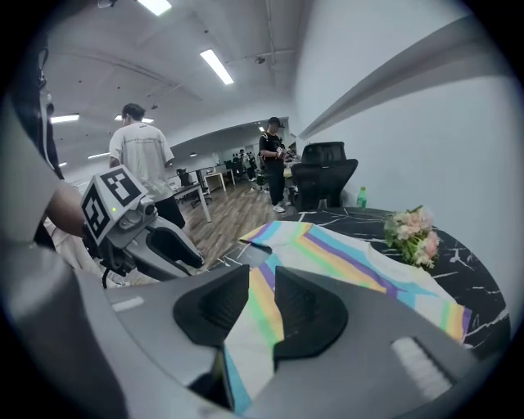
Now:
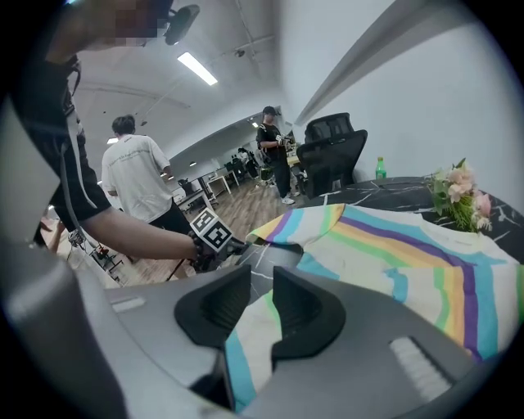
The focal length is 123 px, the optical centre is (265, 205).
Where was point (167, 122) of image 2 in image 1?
[177, 110]
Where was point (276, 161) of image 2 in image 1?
[272, 170]
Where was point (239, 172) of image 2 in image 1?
[237, 172]
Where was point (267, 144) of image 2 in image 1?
[266, 153]
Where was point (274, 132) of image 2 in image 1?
[275, 143]
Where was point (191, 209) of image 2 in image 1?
[183, 199]
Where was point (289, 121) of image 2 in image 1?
[294, 133]
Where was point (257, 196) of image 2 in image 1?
[250, 199]
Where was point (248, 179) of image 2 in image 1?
[245, 180]
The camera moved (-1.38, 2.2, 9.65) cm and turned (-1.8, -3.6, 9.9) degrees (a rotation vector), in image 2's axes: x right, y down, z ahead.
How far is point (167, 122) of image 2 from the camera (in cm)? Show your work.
In image 1: (177, 110)
Lens distortion: too large to triangulate
Depth by eye ≈ 299.8 cm
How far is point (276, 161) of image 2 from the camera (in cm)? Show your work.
In image 1: (272, 170)
Lens distortion: small
Corrected for the turn = (272, 170) rotated by (1.8, 3.6, -9.9) degrees = (273, 164)
Disparity in x = 273 - 276 = -3 px, too small to triangulate
Depth by eye ≈ 194.6 cm
